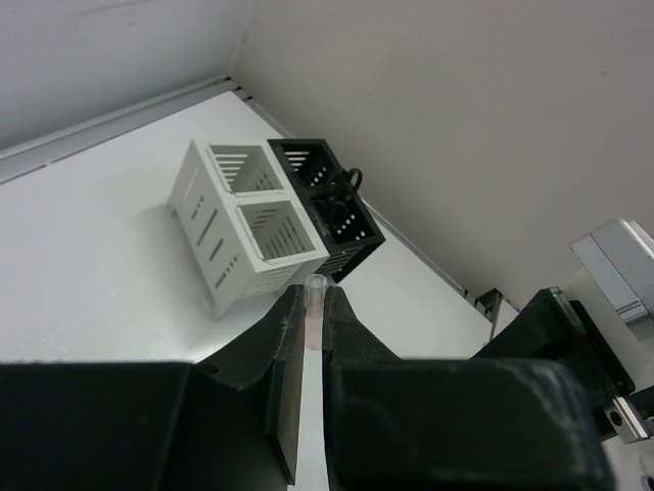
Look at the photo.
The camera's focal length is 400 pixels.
Depth-wise, of the point at <6, 275> and the point at <433, 20>, the nearer is the point at <6, 275>.
The estimated depth of the point at <46, 172> from the camera is 0.49 m.
Subtracting the depth of the point at <605, 421> from that of the point at <154, 202> gives 0.35 m.
Between the point at <562, 102> and the point at <78, 411>, the one that comes first in depth is the point at <78, 411>.
The direct distance between the point at <605, 421> and the point at <154, 202> works out to 0.54 m.
